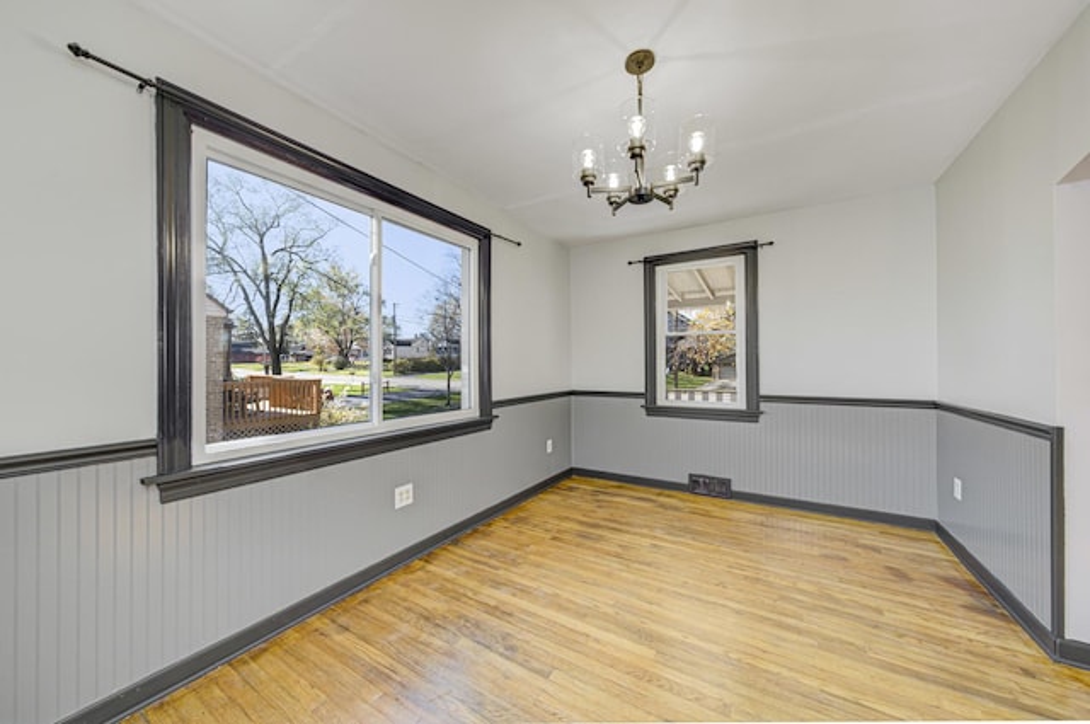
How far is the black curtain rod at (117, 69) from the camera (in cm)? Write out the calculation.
Endpoints: (66, 46), (154, 88)
Actual span ≈ 34.5 cm
Span in the image = √((154 − 66)² + (88 − 46)²) = 98 px
Focal length ≈ 420 px
Distance from the camera = focal length × actual span / span in the image = 420 × 34.5 / 98 = 147.9 cm
